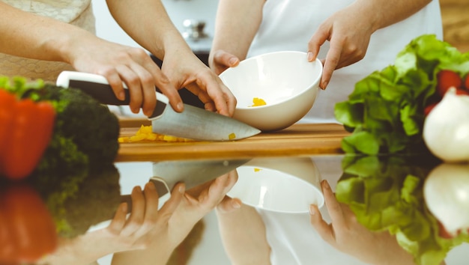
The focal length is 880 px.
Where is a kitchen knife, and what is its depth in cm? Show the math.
Pixel: (164, 111)
Opposite edges: (58, 77), (258, 132)
Size in the image = sqrt((258 - 58)^2 + (132 - 77)^2) = 207 px
Real size: about 28.6 cm
Depth = focal length * real size / size in the image = 880 * 28.6 / 207 = 121.6 cm
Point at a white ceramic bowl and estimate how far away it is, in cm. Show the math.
Pixel: (274, 88)
Opposite edges: (236, 97), (321, 75)
Size in the image = sqrt((321 - 236)^2 + (97 - 75)^2) = 88 px
Real size: about 14.6 cm
Depth = focal length * real size / size in the image = 880 * 14.6 / 88 = 146.0 cm
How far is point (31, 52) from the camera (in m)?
1.240
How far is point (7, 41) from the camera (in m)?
1.241
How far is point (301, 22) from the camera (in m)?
1.633
